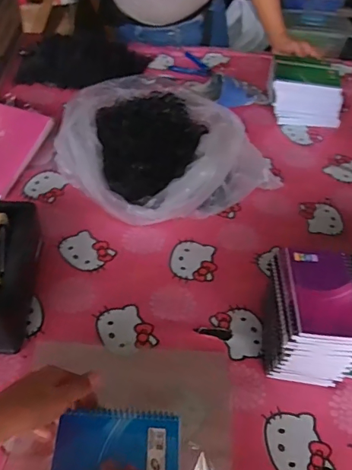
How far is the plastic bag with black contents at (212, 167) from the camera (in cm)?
84.4
